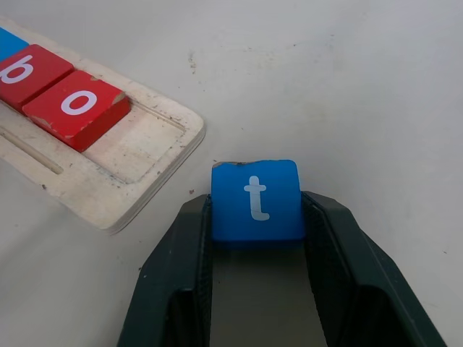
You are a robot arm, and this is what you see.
### Work out how far the red letter block at x=81, y=108 is from the camera's viewpoint. Answer in a sentence.
Along the camera's viewing axis, the red letter block at x=81, y=108 is 117 mm out.

### The red letter block at x=81, y=108 width? Answer in a sentence.
Side to side, the width of the red letter block at x=81, y=108 is about 31 mm.

